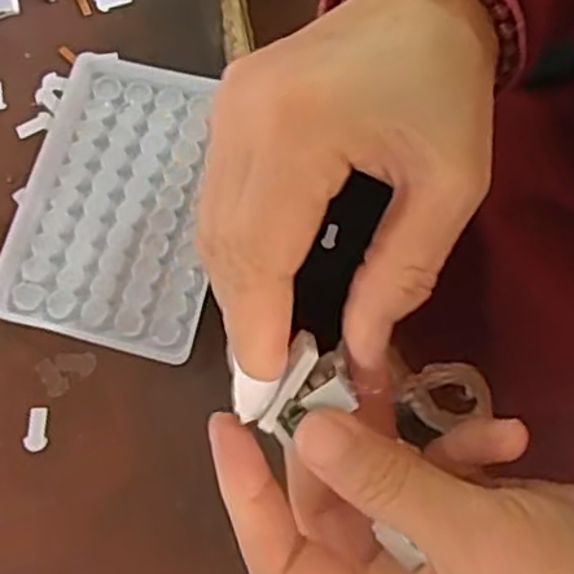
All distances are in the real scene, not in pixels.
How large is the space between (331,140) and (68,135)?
0.702 feet

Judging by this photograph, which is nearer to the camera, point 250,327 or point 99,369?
point 250,327

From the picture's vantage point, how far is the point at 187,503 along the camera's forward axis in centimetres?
33.6

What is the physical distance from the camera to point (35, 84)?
384 mm

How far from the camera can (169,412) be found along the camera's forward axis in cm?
34.1

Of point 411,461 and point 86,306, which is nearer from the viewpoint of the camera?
point 411,461

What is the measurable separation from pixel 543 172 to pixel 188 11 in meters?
0.190

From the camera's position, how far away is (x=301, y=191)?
199mm

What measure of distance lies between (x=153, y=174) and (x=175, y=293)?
0.057 metres

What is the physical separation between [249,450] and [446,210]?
8.8 cm

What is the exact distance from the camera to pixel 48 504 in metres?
0.340

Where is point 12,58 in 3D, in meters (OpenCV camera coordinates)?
(-0.135, -0.113, 0.390)

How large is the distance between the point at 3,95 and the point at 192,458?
19.7 cm

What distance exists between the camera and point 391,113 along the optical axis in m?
0.202

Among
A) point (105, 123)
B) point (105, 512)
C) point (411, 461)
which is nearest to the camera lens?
point (411, 461)

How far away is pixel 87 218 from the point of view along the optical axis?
14.29 inches

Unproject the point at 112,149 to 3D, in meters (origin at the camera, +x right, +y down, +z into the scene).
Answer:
(-0.081, -0.064, 0.369)

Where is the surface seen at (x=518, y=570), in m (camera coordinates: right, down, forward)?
(0.059, 0.072, 0.207)

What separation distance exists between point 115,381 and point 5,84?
0.158m

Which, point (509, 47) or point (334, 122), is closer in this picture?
point (334, 122)

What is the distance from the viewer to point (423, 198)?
21.0cm

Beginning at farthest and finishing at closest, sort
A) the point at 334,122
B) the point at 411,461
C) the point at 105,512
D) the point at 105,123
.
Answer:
the point at 105,123 > the point at 105,512 > the point at 411,461 > the point at 334,122

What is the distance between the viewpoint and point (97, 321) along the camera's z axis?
1.155 feet
